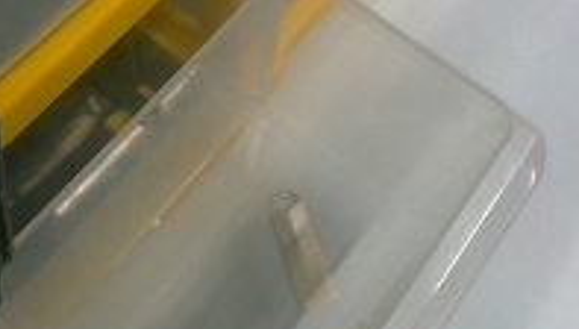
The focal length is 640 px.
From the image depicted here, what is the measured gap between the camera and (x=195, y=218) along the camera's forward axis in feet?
0.772

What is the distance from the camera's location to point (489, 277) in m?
0.239

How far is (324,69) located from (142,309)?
0.346 ft

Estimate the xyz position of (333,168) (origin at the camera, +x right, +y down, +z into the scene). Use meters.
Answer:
(0.017, 0.001, 0.247)

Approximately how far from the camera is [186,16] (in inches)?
8.32

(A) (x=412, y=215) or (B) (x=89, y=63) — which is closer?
(B) (x=89, y=63)

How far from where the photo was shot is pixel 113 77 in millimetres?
233

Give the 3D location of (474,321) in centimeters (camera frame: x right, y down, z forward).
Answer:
(6.5, 5.5, 23.3)

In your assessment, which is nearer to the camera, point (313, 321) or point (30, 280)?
point (30, 280)

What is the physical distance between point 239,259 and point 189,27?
8.4 cm

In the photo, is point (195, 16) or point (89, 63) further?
point (195, 16)

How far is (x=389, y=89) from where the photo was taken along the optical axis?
16.9 centimetres

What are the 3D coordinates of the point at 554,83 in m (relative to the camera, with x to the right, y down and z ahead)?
(0.110, -0.034, 0.270)

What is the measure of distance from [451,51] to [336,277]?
10.9 centimetres

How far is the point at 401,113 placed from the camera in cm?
17.4

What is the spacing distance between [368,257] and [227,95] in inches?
3.41

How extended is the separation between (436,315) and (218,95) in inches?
3.34

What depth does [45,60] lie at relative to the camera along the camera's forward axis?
123mm

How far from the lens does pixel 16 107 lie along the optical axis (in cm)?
12.1

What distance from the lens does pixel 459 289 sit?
13.5 centimetres

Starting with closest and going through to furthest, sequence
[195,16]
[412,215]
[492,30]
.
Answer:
[195,16]
[412,215]
[492,30]

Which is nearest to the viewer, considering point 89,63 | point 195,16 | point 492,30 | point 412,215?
point 89,63

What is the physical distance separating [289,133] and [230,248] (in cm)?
5.0
